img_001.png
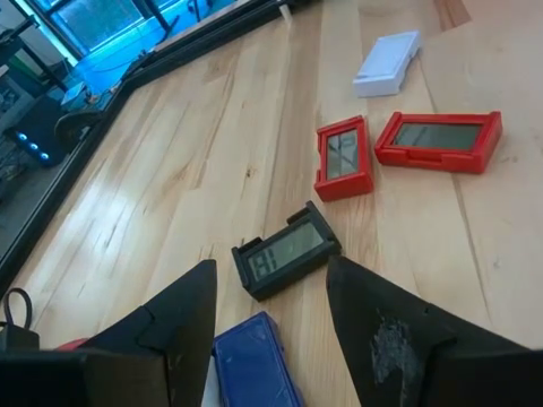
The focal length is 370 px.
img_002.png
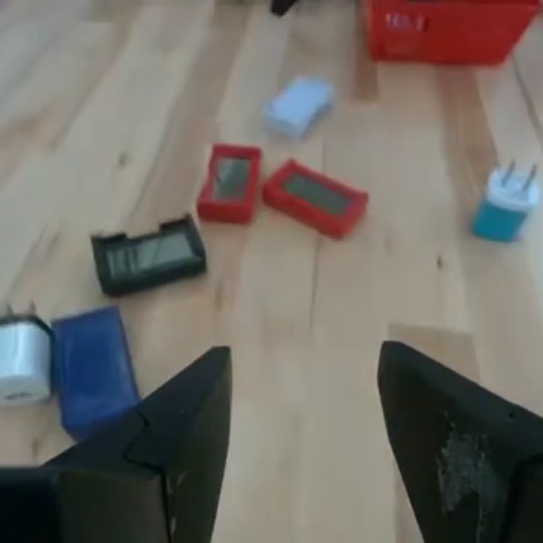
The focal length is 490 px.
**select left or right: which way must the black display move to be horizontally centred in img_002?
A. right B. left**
A

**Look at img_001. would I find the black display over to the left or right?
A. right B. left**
A

